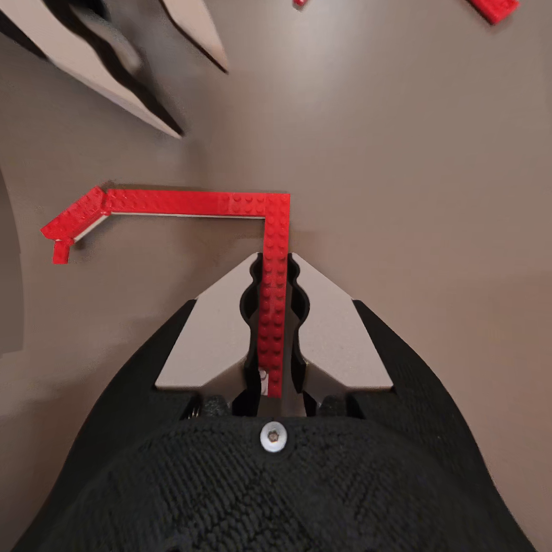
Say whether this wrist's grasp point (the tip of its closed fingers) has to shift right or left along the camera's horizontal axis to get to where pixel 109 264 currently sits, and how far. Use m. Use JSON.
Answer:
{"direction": "left", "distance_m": 0.126}

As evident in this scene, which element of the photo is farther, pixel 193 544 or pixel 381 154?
pixel 381 154

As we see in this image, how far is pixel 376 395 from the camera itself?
2.44 inches

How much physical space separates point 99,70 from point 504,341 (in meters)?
0.272

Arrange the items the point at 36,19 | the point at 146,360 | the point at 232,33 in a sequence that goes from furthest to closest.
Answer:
the point at 232,33 > the point at 36,19 > the point at 146,360

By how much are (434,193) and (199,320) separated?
0.542 feet

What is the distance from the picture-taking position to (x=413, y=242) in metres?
0.152

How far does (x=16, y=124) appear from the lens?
19.1 cm

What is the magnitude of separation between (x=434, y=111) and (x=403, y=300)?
0.426ft

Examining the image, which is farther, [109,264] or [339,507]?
[109,264]

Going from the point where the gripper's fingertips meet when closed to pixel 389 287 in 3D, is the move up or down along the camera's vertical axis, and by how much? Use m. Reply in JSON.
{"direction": "down", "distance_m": 0.021}

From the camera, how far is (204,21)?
0.107 m

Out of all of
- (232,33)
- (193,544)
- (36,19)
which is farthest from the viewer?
(232,33)

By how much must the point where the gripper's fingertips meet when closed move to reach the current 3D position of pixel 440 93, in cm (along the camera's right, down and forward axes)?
(11.2, -11.0, 0.4)

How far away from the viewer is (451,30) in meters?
0.159

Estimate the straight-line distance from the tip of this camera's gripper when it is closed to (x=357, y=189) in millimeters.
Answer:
73

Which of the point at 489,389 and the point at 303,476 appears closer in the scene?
the point at 303,476

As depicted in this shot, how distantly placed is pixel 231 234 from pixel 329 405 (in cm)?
13.3

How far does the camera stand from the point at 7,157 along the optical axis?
0.190m

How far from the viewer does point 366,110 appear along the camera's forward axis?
16.2cm

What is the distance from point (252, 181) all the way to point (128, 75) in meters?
0.087

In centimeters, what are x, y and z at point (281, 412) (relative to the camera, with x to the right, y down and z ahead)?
(0.4, 9.0, 15.4)

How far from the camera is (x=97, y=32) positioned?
0.429ft

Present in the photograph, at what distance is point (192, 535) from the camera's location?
3.8 cm

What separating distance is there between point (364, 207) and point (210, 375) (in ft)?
0.465

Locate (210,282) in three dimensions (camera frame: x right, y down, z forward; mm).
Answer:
(-47, 5, 166)

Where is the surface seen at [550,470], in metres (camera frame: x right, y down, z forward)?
(0.158, 0.113, 0.134)
